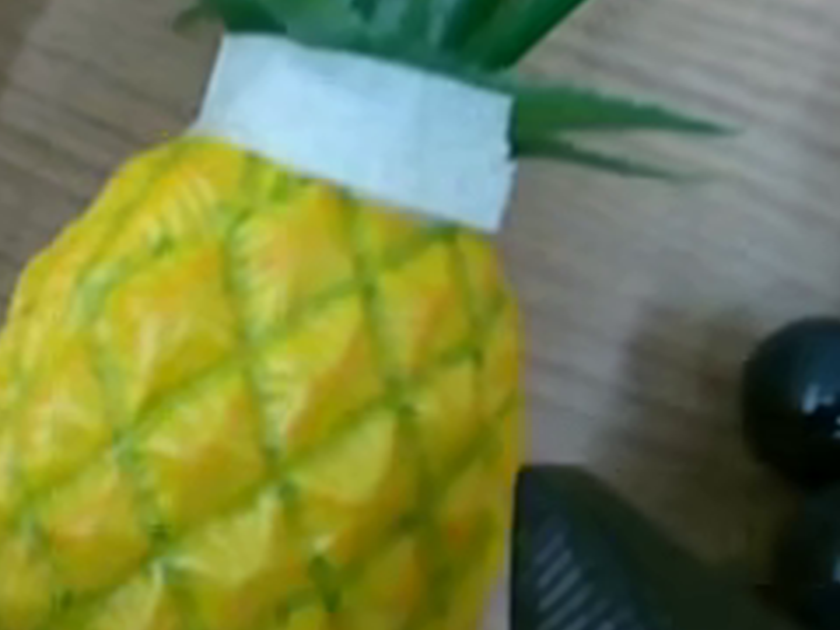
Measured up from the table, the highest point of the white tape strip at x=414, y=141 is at 7 cm.
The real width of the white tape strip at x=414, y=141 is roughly 1 cm.
